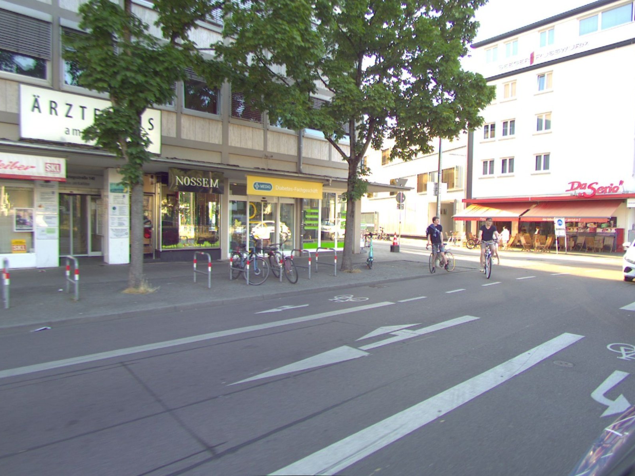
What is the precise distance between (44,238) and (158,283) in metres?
4.31

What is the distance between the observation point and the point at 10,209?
1070 cm

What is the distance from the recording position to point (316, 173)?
14988mm

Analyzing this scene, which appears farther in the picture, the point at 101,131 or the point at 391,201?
the point at 391,201

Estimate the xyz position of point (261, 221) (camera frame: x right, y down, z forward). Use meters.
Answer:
(-2.73, -0.75, 19.01)

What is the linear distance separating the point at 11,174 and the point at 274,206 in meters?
9.35

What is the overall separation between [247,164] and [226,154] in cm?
100

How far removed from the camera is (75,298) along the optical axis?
7263 mm

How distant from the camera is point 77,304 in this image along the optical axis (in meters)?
6.94

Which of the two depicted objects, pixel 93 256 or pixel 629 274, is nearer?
pixel 629 274

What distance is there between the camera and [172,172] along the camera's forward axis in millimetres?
11686

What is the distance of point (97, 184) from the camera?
535 inches

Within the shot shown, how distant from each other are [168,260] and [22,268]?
4.06 meters

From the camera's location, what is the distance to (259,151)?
15.5m

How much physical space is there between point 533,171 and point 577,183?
3.75 m

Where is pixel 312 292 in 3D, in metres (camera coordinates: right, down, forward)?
(-0.13, 1.25, 9.34)

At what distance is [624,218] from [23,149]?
3136cm

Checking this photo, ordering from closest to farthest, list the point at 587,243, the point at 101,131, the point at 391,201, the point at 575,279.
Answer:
the point at 101,131 < the point at 575,279 < the point at 587,243 < the point at 391,201

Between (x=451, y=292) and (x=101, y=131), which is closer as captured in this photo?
(x=101, y=131)

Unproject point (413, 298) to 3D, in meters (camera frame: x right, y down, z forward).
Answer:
(2.12, 1.28, 8.84)

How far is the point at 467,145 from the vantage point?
33.6 metres

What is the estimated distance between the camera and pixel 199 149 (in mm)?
13927

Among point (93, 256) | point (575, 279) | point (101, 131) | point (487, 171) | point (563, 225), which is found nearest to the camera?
point (101, 131)
